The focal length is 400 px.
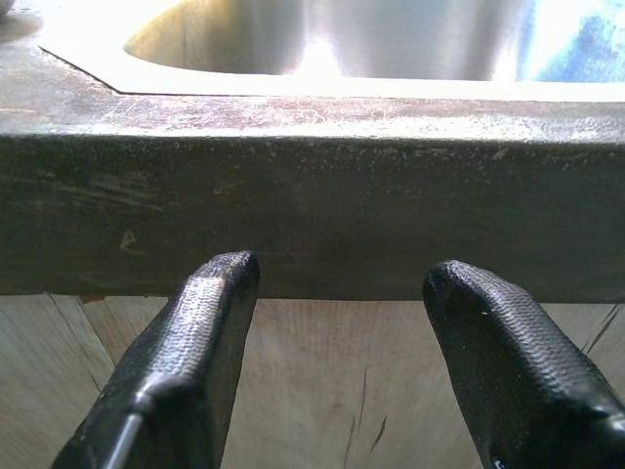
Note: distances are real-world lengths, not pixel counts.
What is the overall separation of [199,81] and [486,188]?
10.3cm

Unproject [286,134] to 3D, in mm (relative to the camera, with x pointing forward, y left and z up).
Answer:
(111, 7, 28)

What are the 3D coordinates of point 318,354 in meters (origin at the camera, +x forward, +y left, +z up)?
(0.225, -0.003, -0.067)

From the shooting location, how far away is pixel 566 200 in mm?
125

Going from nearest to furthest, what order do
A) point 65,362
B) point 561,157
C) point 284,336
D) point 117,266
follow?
point 561,157
point 117,266
point 284,336
point 65,362

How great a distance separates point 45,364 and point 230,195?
20.5 cm

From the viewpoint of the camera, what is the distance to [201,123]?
11.6 centimetres

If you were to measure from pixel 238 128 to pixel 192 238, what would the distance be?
47 mm

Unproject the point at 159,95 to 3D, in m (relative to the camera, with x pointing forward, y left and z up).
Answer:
(0.132, 0.051, 0.047)

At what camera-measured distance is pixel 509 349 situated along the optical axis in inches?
2.63

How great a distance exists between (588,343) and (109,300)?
250 mm

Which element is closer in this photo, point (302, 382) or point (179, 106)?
point (179, 106)

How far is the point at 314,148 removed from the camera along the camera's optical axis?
113 mm

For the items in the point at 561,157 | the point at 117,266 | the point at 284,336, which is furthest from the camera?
the point at 284,336

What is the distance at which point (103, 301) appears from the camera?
0.20 meters

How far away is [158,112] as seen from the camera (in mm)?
121

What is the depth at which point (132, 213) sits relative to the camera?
0.13 meters

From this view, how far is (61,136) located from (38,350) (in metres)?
0.18

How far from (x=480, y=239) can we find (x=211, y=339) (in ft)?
0.34

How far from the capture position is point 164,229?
13.8cm

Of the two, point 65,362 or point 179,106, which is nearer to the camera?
point 179,106

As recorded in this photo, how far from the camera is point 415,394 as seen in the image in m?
0.26

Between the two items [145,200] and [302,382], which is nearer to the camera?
[145,200]
